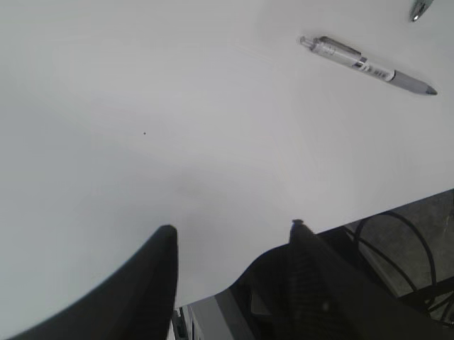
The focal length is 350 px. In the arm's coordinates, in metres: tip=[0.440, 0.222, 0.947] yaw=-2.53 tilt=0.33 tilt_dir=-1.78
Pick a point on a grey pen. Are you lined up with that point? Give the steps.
Grey pen: at (327, 47)
Where the gripper would land: (179, 165)
Gap right in the picture ≈ 0.128 m
Gap up in the picture ≈ 0.099 m
Picture right, in the arm's axes = (cos(yaw), sin(yaw)) = (cos(-2.53), sin(-2.53)) = (-0.819, -0.574)
Picture up, in the arm's axes = (-sin(yaw), cos(yaw)) = (0.574, -0.819)
Move = gap right × picture right + gap up × picture up = 0.128 × (-0.819, -0.574) + 0.099 × (0.574, -0.819) = (-0.048, -0.155) m
Goal = tip + move = (0.440, 0.222) + (-0.048, -0.155) = (0.392, 0.067) m
Distance to move = √((-0.048)² + (-0.155)²) = 0.162 m
Lined up (within 0.02 m)? 0.162 ≥ 0.02, so no
